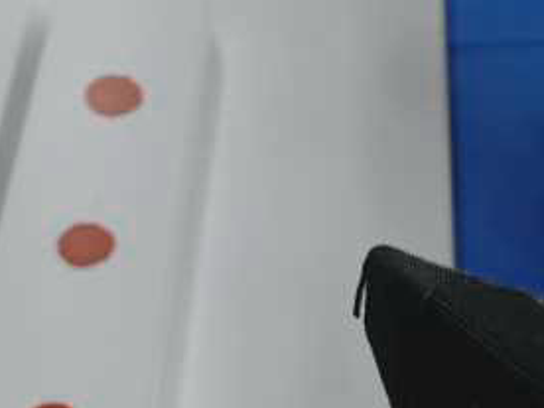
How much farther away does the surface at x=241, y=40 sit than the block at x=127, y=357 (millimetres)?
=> It's 102 mm deeper.
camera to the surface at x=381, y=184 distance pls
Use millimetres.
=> Roughly 408 mm from the viewpoint.
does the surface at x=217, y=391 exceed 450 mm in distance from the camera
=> No.
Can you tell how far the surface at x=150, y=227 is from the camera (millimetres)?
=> About 374 mm.
